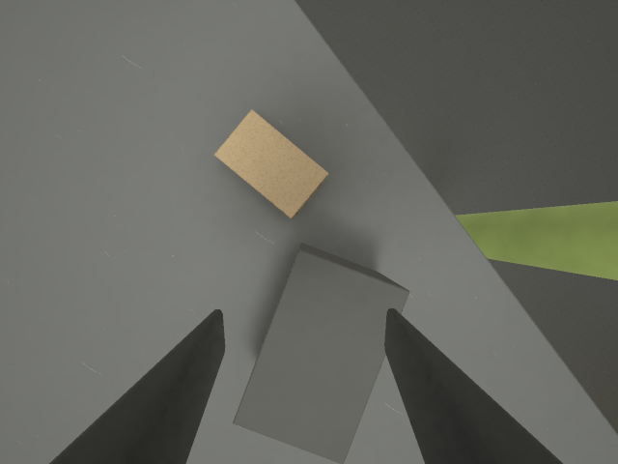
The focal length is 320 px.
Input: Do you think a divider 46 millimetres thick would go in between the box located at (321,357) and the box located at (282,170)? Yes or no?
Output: no
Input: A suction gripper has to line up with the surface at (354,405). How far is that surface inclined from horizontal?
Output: 0°
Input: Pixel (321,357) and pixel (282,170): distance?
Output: 148 millimetres
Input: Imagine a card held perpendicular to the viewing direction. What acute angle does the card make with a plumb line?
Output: 89°
